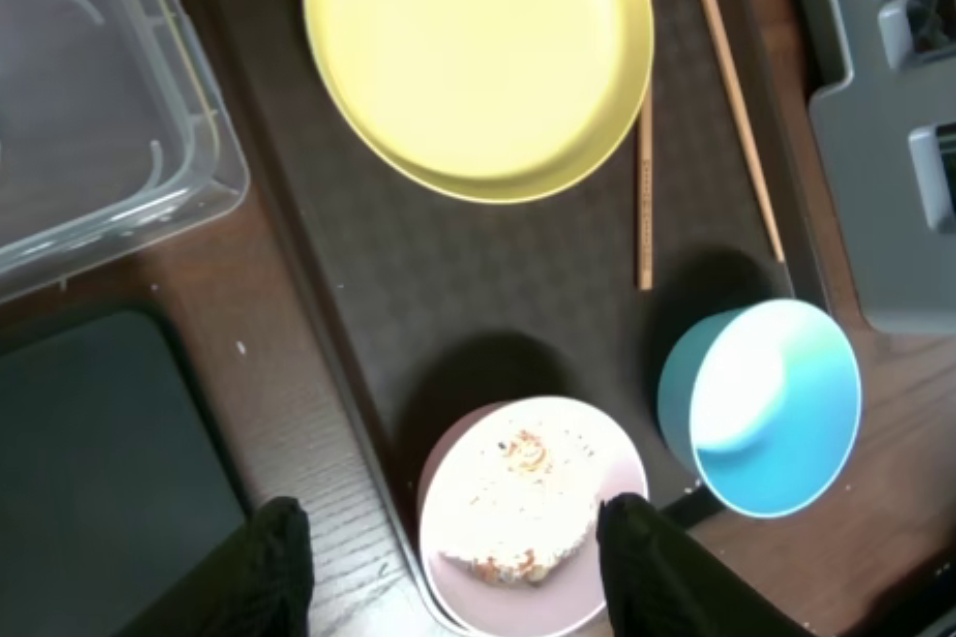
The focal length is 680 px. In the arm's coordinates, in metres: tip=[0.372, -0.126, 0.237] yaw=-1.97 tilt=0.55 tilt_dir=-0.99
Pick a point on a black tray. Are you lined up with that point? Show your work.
Black tray: pixel (476, 302)
Spot straight below the gripper: (279, 357)
Error right in the picture ≈ 0.100 m
Error up in the picture ≈ 0.027 m
Picture right, in the arm's axes = (cos(yaw), sin(yaw)) = (cos(-1.97), sin(-1.97)) = (-0.389, -0.921)
Picture up, in the arm's axes = (-sin(yaw), cos(yaw)) = (0.921, -0.389)
Move = error right * picture right + error up * picture up = 0.100 * (-0.389, -0.921) + 0.027 * (0.921, -0.389) = (-0.014, -0.103) m
New position = tip + move = (0.372, -0.126) + (-0.014, -0.103) = (0.358, -0.229) m
Distance to move = sqrt((-0.014)^2 + (-0.103)^2) = 0.104 m
Lined up (within 0.02 m)? 0.104 >= 0.02, so no
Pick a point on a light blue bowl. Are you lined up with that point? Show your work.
Light blue bowl: pixel (762, 377)
Spot straight below the gripper: (279, 357)
Error right in the picture ≈ 0.284 m
Error up in the picture ≈ -0.017 m
Picture right, in the arm's axes = (cos(yaw), sin(yaw)) = (cos(-1.97), sin(-1.97)) = (-0.389, -0.921)
Picture up, in the arm's axes = (-sin(yaw), cos(yaw)) = (0.921, -0.389)
Move = error right * picture right + error up * picture up = 0.284 * (-0.389, -0.921) + (-0.017) * (0.921, -0.389) = (-0.126, -0.255) m
New position = tip + move = (0.372, -0.126) + (-0.126, -0.255) = (0.246, -0.381) m
Distance to move = sqrt((-0.126)^2 + (-0.255)^2) = 0.284 m
Lined up (within 0.02 m)? 0.284 >= 0.02, so no
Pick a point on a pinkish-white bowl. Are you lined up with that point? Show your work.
Pinkish-white bowl: pixel (518, 613)
Spot straight below the gripper: (279, 357)
Error right in the picture ≈ 0.115 m
Error up in the picture ≈ -0.128 m
Picture right, in the arm's axes = (cos(yaw), sin(yaw)) = (cos(-1.97), sin(-1.97)) = (-0.389, -0.921)
Picture up, in the arm's axes = (-sin(yaw), cos(yaw)) = (0.921, -0.389)
Move = error right * picture right + error up * picture up = 0.115 * (-0.389, -0.921) + (-0.128) * (0.921, -0.389) = (-0.163, -0.056) m
New position = tip + move = (0.372, -0.126) + (-0.163, -0.056) = (0.209, -0.182) m
Distance to move = sqrt((-0.163)^2 + (-0.056)^2) = 0.172 m
Lined up (within 0.02 m)? 0.172 >= 0.02, so no
